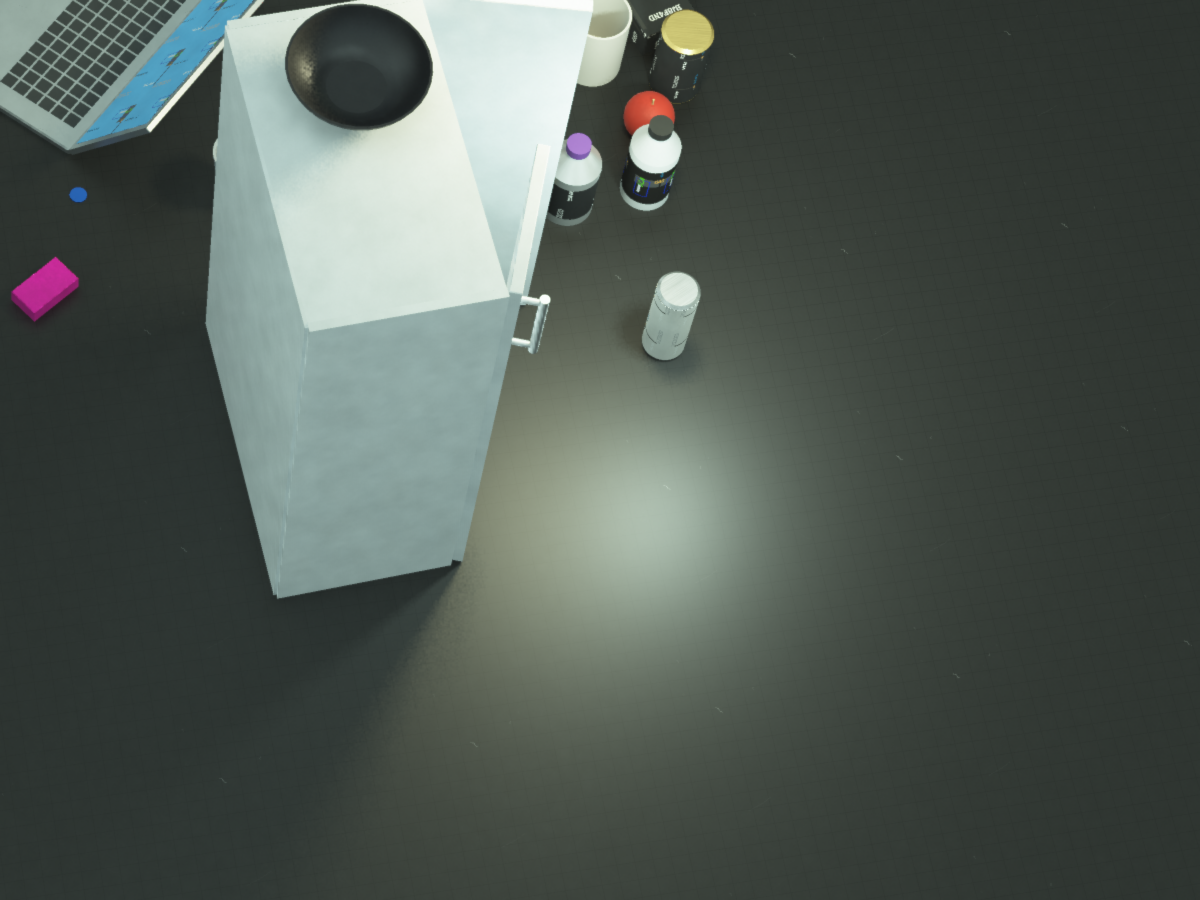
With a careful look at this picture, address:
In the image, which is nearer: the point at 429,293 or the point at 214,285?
the point at 429,293

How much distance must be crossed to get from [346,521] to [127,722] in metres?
0.344

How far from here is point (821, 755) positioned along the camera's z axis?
163.60 inches

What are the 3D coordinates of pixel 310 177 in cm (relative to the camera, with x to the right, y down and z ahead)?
(-29.6, -27.8, 366.3)

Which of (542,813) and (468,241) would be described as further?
(542,813)

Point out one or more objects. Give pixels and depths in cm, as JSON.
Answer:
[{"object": "can", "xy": [671, 315], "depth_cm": 426.0}]

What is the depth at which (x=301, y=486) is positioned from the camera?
390.1 centimetres

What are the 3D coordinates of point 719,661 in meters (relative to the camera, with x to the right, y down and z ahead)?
(0.140, 0.247, 4.192)

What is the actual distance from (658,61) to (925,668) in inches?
33.20

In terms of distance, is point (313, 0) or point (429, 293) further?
point (313, 0)

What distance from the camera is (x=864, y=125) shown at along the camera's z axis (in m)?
4.554

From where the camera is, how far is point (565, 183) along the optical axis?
4345 millimetres

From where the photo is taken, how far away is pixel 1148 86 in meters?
4.638

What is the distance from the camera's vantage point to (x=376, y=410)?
3.782 m

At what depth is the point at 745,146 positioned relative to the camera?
451.7 cm

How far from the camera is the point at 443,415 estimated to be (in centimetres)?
383.7

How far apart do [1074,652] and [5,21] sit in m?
1.524

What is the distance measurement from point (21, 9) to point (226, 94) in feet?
2.437
